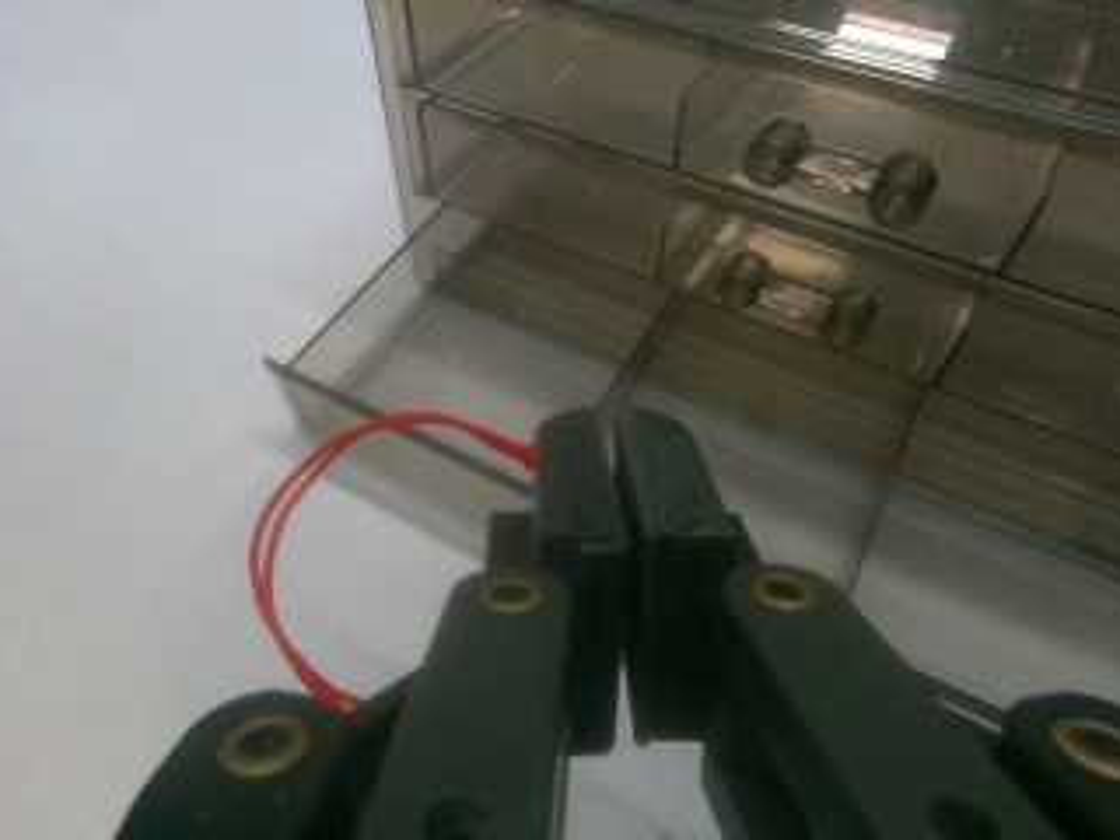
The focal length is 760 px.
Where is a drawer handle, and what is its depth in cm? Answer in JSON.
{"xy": [897, 183], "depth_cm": 14.1}
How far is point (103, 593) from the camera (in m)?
0.188
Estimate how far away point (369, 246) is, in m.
0.265
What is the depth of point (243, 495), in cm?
20.4
